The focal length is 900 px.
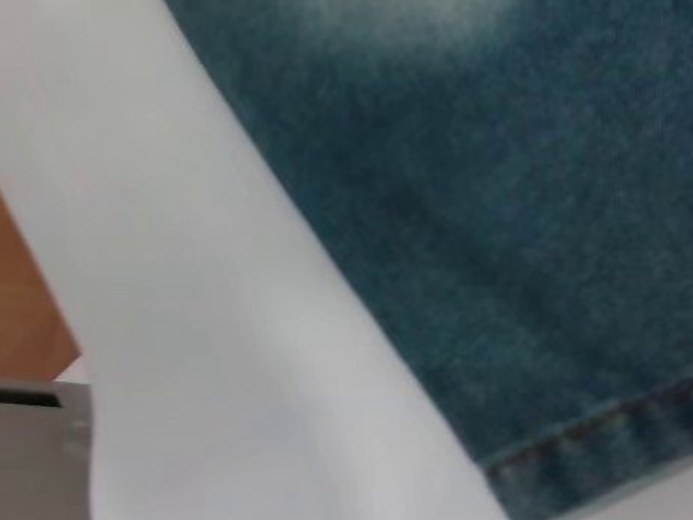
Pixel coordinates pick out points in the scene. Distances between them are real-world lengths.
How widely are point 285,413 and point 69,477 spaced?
1.544 ft

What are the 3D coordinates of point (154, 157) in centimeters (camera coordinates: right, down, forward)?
(-6.2, -3.3, 28.9)

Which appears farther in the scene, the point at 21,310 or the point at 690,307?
the point at 21,310

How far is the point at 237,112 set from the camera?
0.910ft

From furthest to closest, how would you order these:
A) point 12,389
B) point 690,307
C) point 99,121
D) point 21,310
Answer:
point 21,310
point 12,389
point 99,121
point 690,307

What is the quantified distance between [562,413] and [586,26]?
99mm

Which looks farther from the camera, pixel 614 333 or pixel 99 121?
pixel 99 121

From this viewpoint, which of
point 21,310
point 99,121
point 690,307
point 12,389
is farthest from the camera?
point 21,310

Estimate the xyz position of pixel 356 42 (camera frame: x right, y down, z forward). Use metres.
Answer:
(0.003, -0.063, 0.266)

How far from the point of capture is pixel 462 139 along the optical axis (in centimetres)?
24.6

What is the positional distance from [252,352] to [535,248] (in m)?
0.086

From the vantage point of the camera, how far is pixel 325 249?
256 mm

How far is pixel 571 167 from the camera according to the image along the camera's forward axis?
23.3 centimetres

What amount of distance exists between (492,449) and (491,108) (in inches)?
3.54

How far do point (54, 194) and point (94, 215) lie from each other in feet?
0.066

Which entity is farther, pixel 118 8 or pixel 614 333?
pixel 118 8

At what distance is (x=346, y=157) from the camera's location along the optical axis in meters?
0.259

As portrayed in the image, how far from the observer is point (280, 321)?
258 millimetres

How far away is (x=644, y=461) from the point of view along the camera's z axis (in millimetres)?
213

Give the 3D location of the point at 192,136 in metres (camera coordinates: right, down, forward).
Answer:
(-0.048, -0.039, 0.284)

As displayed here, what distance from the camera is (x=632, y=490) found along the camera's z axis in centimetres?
21.4

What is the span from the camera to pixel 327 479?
24.6 cm
